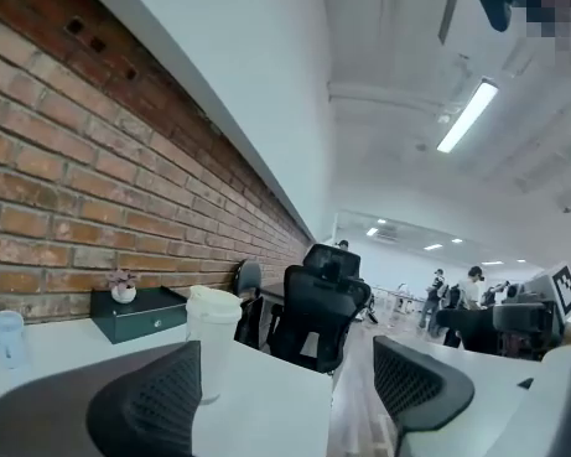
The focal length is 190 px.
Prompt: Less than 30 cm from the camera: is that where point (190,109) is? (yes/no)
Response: No

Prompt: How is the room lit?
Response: It is brightly lit, with lights on the ceiling.

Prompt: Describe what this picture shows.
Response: A tilted wide-angle view of an office-like room shows a white table with a dark box, a small potted plant and a white container beside a brick wall, with black chairs and several people further back.

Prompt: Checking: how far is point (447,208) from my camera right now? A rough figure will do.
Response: 266 cm

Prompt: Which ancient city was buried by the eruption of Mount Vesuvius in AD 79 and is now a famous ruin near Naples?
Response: Pompeii

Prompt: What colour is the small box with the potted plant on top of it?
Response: The box is dark green.

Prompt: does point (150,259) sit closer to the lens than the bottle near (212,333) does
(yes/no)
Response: No

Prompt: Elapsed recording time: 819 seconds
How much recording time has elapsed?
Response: 819 seconds

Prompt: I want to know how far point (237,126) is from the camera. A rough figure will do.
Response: 60 cm

